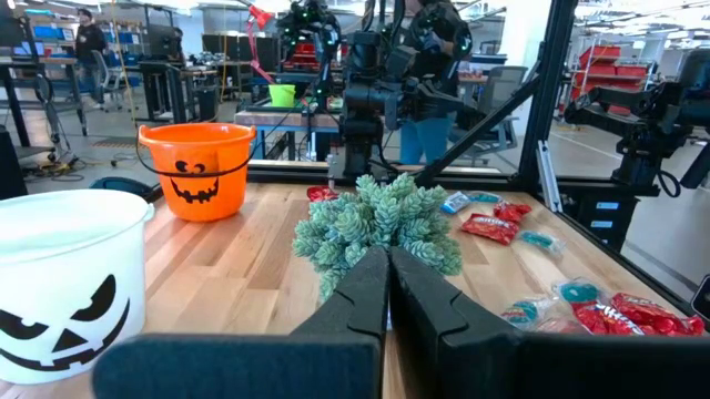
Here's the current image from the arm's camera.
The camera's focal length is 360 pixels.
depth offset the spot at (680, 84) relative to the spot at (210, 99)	-431.6 centimetres
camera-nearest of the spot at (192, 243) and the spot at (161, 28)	the spot at (192, 243)
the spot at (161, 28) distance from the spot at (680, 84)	534.6 centimetres
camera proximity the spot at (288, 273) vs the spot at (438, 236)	the spot at (438, 236)
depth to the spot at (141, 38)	450.7 centimetres
